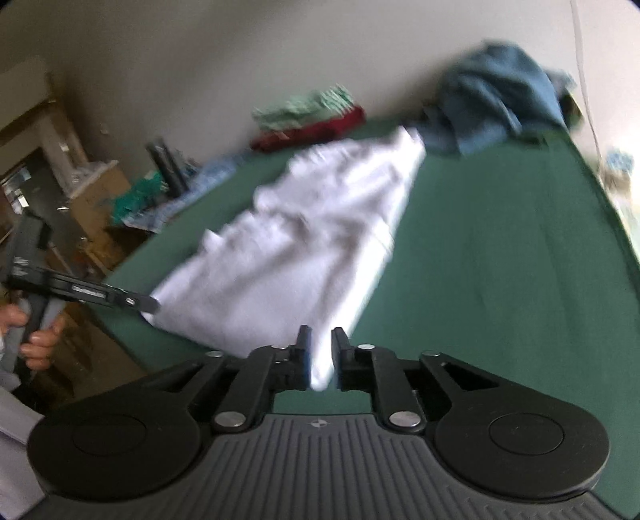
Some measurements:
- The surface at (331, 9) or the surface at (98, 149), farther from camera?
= surface at (98, 149)
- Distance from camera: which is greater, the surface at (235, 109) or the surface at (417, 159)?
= surface at (235, 109)
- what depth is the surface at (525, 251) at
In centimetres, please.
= 20.7
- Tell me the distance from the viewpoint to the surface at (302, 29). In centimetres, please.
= 65.8
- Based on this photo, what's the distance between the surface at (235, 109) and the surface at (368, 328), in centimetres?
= 101.6
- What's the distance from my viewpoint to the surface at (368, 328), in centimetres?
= 20.9
